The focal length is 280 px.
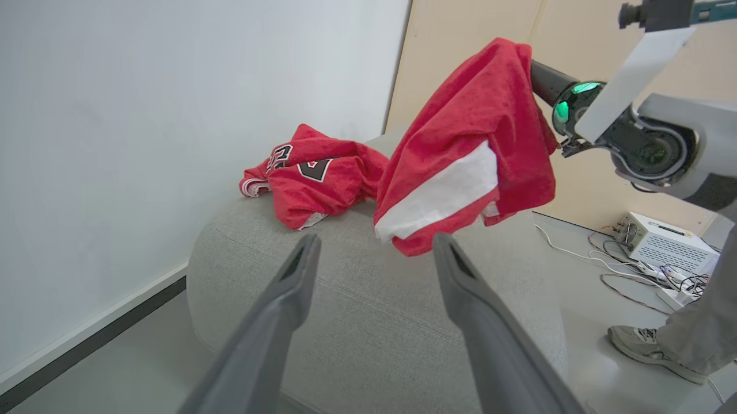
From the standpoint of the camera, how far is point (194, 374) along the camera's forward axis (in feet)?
1.720

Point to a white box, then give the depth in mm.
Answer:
[662,244], 1187 mm

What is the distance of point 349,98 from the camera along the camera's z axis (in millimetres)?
1168

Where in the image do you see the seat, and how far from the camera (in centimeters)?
(345, 328), 34.0 centimeters

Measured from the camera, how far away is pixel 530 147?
0.784ft

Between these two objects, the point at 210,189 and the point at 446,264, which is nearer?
the point at 446,264

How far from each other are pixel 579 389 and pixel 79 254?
106.6 centimetres

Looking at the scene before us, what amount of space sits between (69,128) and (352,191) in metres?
0.421

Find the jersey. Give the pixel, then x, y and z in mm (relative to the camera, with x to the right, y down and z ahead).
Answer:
(311, 184), at (-82, -50, 399)

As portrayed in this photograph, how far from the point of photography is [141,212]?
530 mm

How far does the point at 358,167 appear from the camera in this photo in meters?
0.423

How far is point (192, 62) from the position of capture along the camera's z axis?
0.520 meters

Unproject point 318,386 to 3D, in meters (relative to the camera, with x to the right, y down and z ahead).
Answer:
(-0.070, 0.229, 0.381)

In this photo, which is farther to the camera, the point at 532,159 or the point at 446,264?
the point at 532,159

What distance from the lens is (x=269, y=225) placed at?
15.92 inches

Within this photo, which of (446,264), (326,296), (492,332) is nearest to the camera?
(492,332)

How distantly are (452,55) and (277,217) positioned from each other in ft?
4.354

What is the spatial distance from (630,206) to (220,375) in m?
1.889

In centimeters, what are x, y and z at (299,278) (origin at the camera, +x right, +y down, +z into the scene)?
(-2.1, 1.7, 8.3)

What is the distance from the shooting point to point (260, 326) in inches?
2.71
